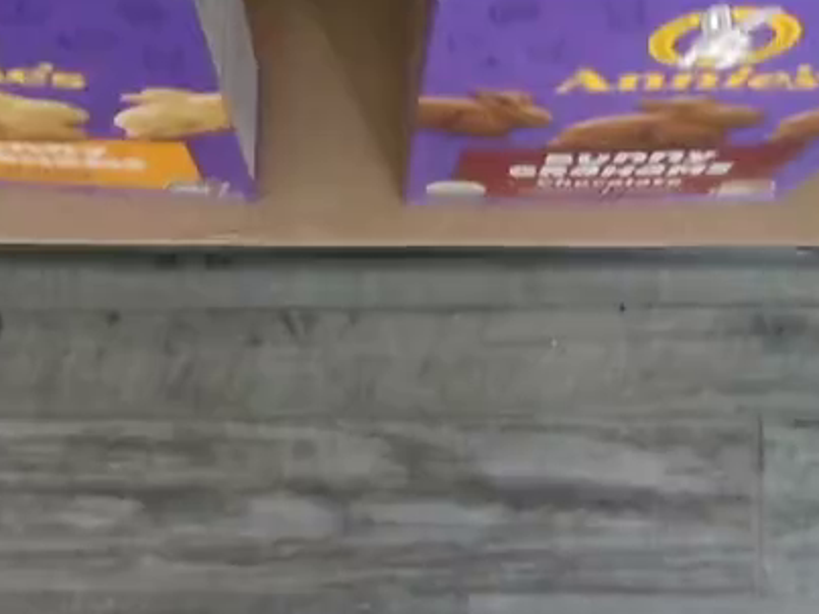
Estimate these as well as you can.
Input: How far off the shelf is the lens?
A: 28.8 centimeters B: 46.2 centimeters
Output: B
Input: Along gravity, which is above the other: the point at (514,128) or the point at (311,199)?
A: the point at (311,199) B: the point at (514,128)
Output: B
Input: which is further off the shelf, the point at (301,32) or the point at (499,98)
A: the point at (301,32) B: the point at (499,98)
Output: B
